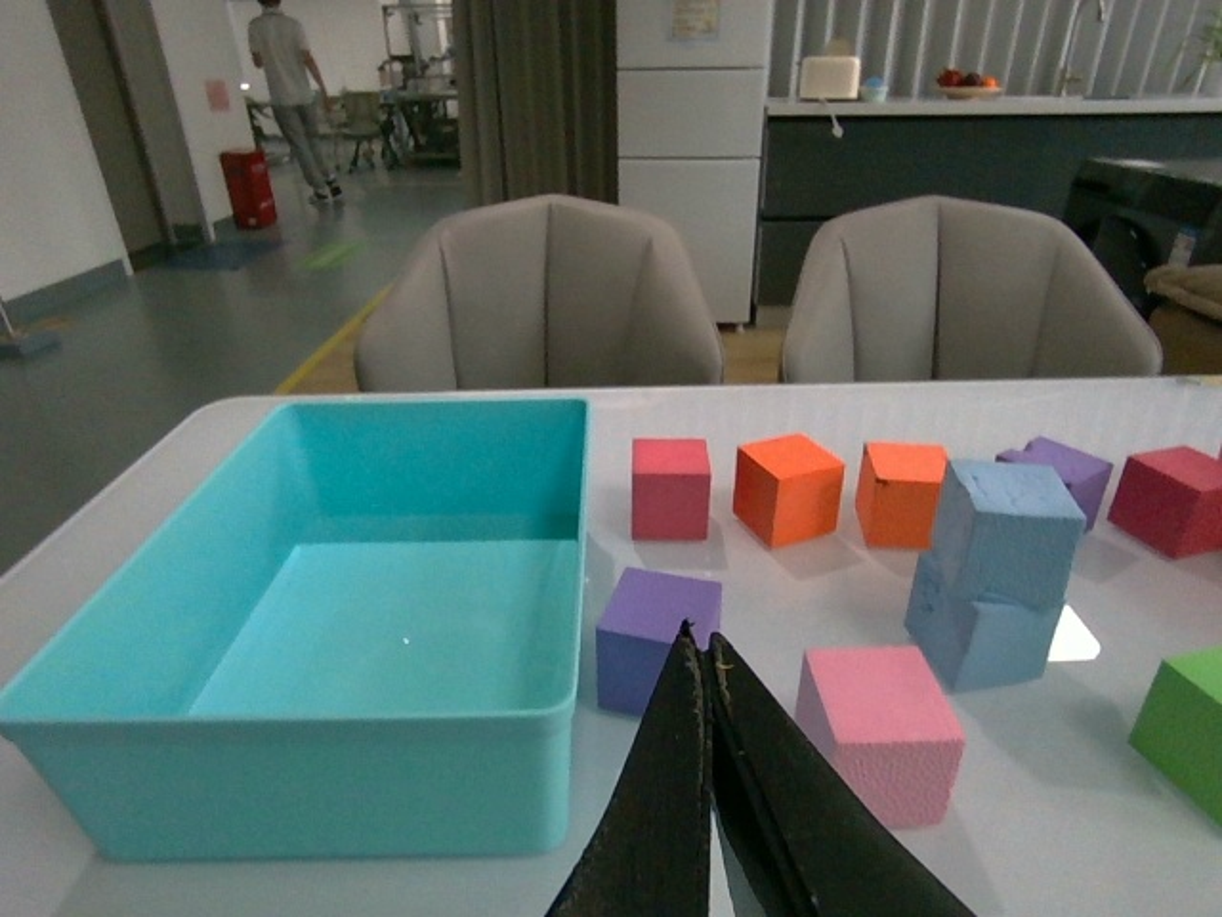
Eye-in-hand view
A straight line from the blue block at (1007, 526) to the purple cube at (1083, 472) would be 21 cm long.
A grasp on the blue block at (1007, 526) requires a jaw opening of about 7 cm.
The estimated depth of the purple cube at (1083, 472) from the camera is 55 cm.
